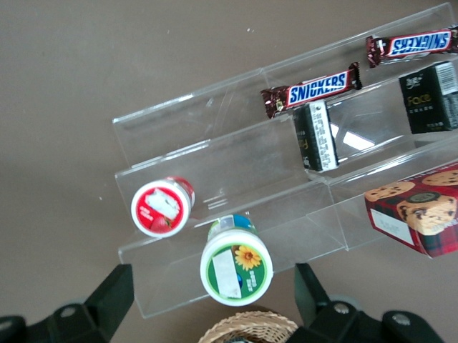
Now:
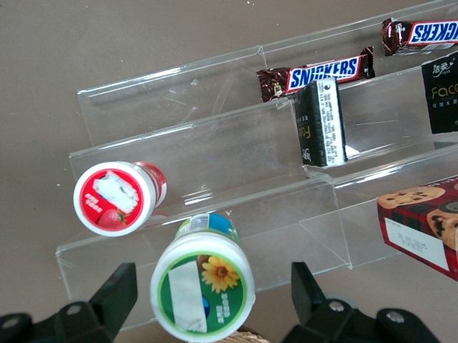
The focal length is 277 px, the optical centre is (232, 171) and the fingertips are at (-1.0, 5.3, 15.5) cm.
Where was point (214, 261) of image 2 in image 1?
[243, 249]
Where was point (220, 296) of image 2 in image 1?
[249, 273]
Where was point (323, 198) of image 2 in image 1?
[321, 196]
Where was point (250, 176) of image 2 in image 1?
[262, 180]
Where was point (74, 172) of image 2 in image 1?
[120, 188]
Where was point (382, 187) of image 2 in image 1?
[370, 183]
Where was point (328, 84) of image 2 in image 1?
[319, 106]
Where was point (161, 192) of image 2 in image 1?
[191, 200]
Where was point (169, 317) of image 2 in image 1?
[215, 289]
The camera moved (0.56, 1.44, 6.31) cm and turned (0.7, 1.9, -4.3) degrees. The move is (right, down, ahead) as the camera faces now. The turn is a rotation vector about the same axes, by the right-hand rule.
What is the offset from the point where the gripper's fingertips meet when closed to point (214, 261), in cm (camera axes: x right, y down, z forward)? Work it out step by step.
In image 1: (243, 249)
Lens distortion: small
With the camera's turn undone = (243, 249) rotated by (-0.7, -1.9, 4.3) degrees = (228, 253)
Disparity in x = 228 - 214 = 14 px
Pixels from centre = 228 - 232 = -4 px
Depth = (focal length * move right - pixels from centre * move ahead) / disparity = (277 * 0.56 - (-4) * 6.31) / 14 = (155.12 - (-25.24)) / 14 = 180.36 / 14 = 12.9 cm
Right of the camera = (x - centre x) * depth / focal length = (214 - 232) * 12.9 / 277 = -0.8 cm
Down from the camera = (y - centre y) * depth / focal length = (261 - 171) * 12.9 / 277 = 4.2 cm
From the fingertips = (right, down, depth) - fingertips = (-0.8, 4.2, 12.9) - (-1.0, 5.3, 15.5) = (0.2, -1.1, -2.6) cm
Between the fingers? maybe
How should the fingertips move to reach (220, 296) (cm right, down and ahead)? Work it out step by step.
In image 1: (249, 273)
Lens distortion: small
With the camera's turn undone = (249, 273) rotated by (-0.7, -1.9, 4.3) degrees = (232, 277)
Disparity in y = 277 - 296 = -19 px
Pixels from centre = 277 - 171 = 106 px
Depth = (focal length * move down - pixels from centre * move ahead) / disparity = (277 * 1.44 - 106 * 6.31) / (-19) = (398.88 - 668.86) / (-19) = -269.98 / (-19) = 14.2 cm
Right of the camera = (x - centre x) * depth / focal length = (220 - 232) * 14.2 / 277 = -0.6 cm
Down from the camera = (y - centre y) * depth / focal length = (296 - 171) * 14.2 / 277 = 6.4 cm
From the fingertips = (right, down, depth) - fingertips = (-0.6, 6.4, 14.2) - (-1.0, 5.3, 15.5) = (0.4, 1.1, -1.3) cm
Between the fingers? yes
